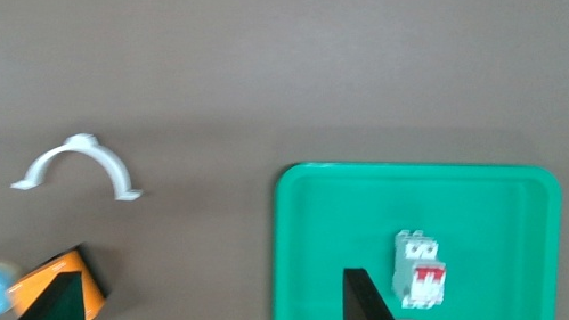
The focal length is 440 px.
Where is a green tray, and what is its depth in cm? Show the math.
Location: (492, 216)
Opposite edges: (275, 268), (556, 272)
Apparent size = sqrt((556 - 275)^2 + (272 - 268)^2) = 281 px
True size ≈ 33.4 cm
Depth = focal length * true size / apparent size = 440 * 33.4 / 281 = 52.3 cm
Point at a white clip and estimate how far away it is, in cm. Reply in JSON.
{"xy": [83, 144], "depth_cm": 54.2}
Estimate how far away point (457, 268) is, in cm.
55.1
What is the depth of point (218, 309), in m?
0.566
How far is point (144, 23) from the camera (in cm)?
54.2
